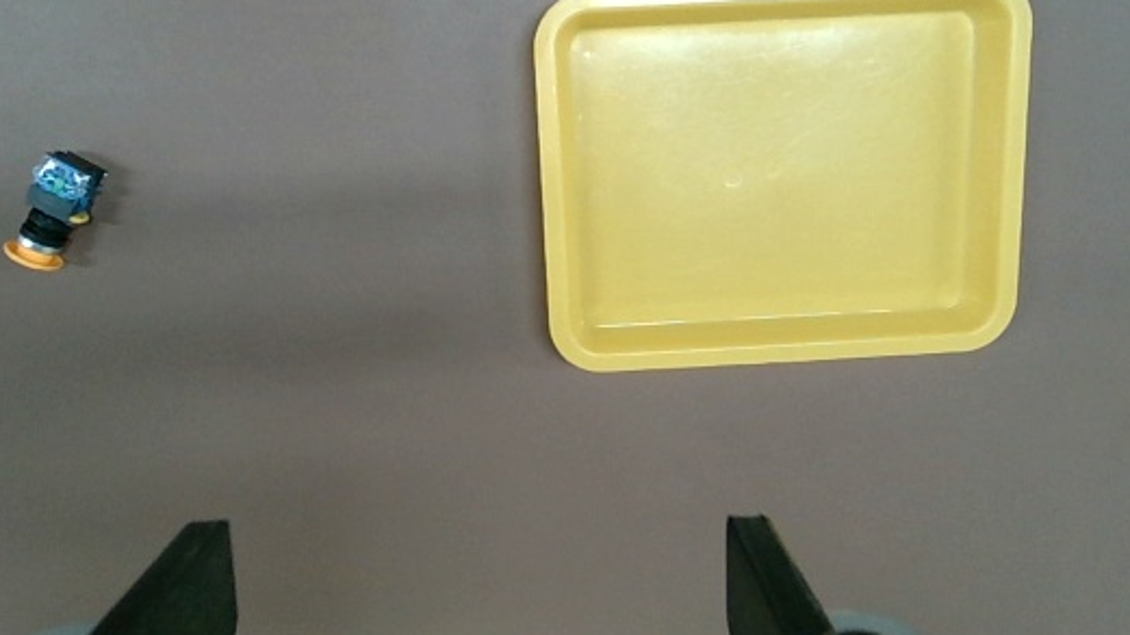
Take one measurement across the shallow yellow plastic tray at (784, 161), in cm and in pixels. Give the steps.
True span ≈ 32.9 cm
Edge pixels: (544, 184), (1022, 159)
Span in the image = sqrt((1022 - 544)^2 + (184 - 159)^2) = 479 px
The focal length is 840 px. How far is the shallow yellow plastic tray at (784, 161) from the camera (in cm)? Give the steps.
Distance from the camera = focal length * true span / span in the image = 840 * 32.9 / 479 = 57.7 cm
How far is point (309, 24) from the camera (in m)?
0.579
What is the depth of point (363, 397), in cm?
63.3
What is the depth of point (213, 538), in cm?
14.8
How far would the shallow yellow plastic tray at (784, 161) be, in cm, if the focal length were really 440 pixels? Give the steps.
Distance from the camera = focal length * true span / span in the image = 440 * 32.9 / 479 = 30.2 cm
